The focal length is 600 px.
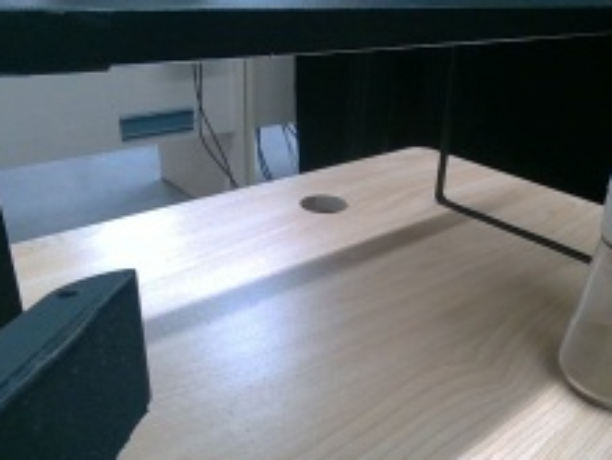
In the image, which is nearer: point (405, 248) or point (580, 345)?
point (580, 345)

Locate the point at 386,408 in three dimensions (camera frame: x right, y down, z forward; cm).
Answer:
(5.7, 12.6, 41.6)

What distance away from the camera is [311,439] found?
0.389 m

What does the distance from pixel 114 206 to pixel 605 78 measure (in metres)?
1.661

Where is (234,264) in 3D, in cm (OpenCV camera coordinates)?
(-7.2, 3.6, 62.4)

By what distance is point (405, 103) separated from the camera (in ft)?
5.736

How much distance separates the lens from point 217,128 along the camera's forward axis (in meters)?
1.863

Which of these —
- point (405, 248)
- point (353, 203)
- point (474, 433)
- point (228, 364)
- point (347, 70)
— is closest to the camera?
point (474, 433)

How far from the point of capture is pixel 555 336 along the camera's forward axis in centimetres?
50.2

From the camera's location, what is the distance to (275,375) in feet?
1.487

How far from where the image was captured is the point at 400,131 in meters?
1.787

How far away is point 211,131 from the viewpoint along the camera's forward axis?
1.857 metres

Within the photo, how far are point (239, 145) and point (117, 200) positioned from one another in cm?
62.7

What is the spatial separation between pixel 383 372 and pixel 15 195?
2.181 metres

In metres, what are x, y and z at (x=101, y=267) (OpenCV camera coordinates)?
(-0.202, 0.038, 0.616)

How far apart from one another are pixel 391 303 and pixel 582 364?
187mm

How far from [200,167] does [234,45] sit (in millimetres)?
1920

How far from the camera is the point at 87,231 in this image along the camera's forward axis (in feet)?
2.292

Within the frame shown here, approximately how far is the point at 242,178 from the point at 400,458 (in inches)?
64.62

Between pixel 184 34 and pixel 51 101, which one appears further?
pixel 51 101

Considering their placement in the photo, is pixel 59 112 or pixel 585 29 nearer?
pixel 585 29

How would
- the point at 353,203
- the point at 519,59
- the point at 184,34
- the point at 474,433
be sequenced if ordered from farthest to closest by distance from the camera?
the point at 519,59, the point at 353,203, the point at 474,433, the point at 184,34

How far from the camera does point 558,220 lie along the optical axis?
752 millimetres
